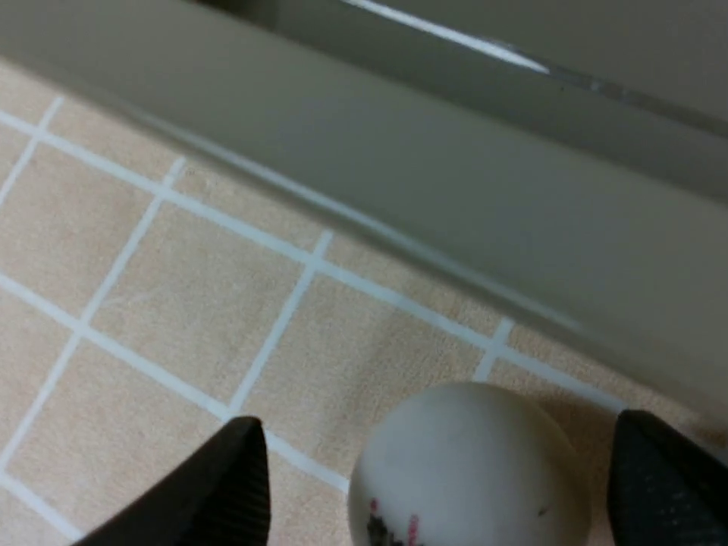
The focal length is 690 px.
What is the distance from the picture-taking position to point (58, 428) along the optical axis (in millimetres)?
169

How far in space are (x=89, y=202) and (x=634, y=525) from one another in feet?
0.502

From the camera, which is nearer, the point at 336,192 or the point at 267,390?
the point at 336,192

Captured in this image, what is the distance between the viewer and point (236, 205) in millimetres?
173

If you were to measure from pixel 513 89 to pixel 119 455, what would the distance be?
0.402 feet

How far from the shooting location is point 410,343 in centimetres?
14.7

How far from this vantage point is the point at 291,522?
143mm

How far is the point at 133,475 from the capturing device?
159 mm

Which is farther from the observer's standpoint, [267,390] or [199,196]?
[199,196]

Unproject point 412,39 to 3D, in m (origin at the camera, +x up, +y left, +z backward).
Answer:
(0.057, -0.012, -0.168)

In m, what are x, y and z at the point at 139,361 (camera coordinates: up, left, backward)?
(-0.021, 0.053, -0.168)

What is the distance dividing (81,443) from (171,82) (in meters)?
0.121

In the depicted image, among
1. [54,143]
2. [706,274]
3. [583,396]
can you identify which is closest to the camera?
[706,274]

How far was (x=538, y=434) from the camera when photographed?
105mm

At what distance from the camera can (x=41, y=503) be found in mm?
164

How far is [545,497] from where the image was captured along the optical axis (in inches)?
3.87

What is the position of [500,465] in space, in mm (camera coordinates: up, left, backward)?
(-28, -20, -99)

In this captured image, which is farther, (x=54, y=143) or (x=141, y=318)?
(x=54, y=143)

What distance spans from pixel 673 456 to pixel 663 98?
82 mm

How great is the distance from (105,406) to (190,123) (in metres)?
0.117

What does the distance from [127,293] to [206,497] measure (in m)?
0.094

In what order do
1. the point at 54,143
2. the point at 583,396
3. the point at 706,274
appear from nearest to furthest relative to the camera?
the point at 706,274 < the point at 583,396 < the point at 54,143

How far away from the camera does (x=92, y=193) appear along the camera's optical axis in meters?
0.188
